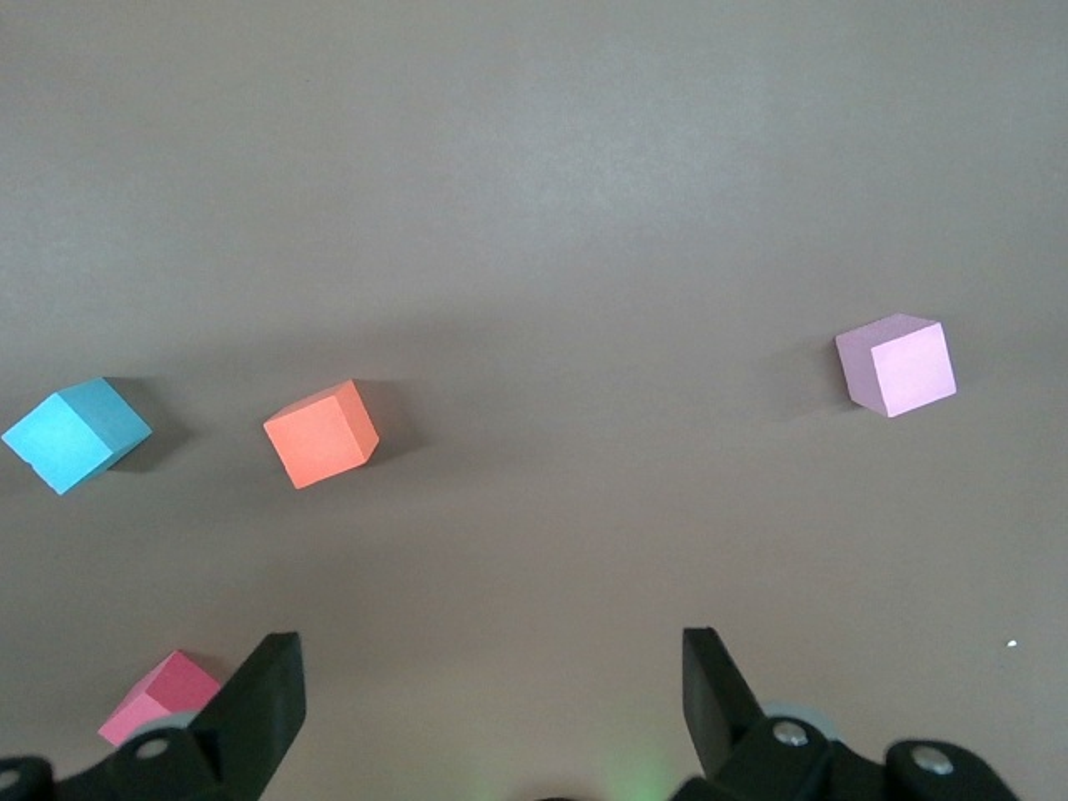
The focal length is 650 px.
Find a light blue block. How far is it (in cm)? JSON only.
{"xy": [84, 429], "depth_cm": 48.8}
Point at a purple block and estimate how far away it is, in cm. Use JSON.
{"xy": [895, 359], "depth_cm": 50.6}
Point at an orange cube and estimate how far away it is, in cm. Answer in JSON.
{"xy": [324, 434], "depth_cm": 50.1}
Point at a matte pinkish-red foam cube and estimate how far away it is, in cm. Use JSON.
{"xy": [179, 685], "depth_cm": 57.7}
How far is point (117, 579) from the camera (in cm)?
58.7
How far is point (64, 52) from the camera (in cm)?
47.9
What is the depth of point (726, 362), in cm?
56.2
